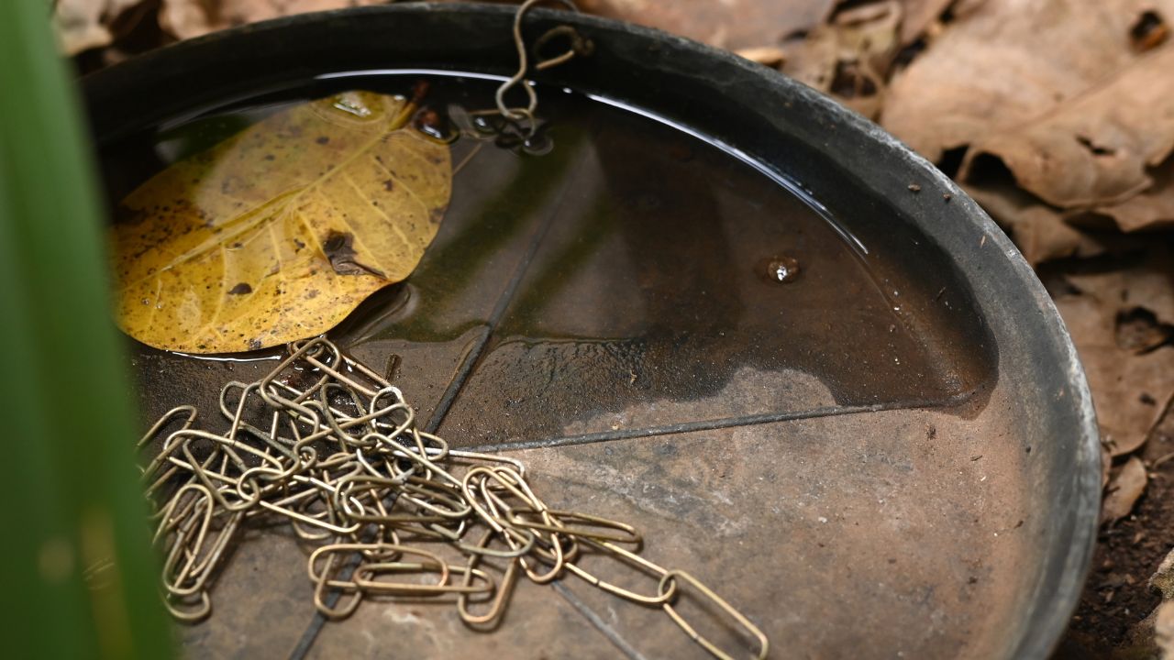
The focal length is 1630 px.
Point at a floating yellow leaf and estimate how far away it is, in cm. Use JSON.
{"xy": [280, 225], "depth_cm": 53.0}
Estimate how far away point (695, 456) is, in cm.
47.7
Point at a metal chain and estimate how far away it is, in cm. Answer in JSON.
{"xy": [369, 501], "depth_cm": 46.1}
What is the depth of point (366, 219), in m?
0.533
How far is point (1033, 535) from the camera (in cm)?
44.9
